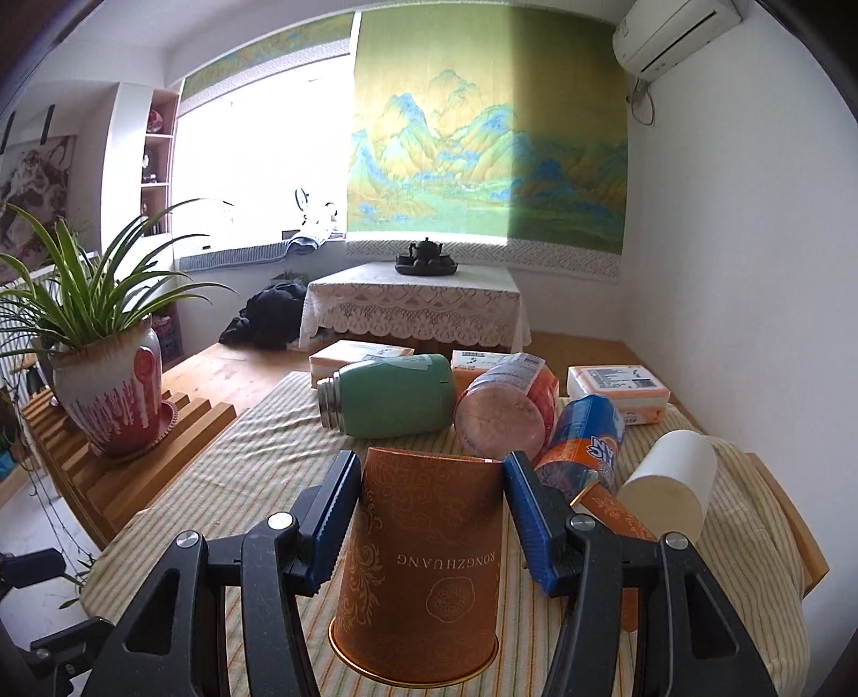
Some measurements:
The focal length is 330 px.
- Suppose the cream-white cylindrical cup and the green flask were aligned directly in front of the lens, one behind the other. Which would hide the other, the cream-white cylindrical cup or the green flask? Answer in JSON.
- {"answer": "the cream-white cylindrical cup"}
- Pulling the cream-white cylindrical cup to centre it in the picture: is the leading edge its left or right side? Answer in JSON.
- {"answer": "left"}
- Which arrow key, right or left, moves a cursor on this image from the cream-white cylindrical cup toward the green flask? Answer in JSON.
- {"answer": "left"}
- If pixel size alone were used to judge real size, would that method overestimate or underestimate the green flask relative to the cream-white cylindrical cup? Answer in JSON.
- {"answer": "underestimate"}
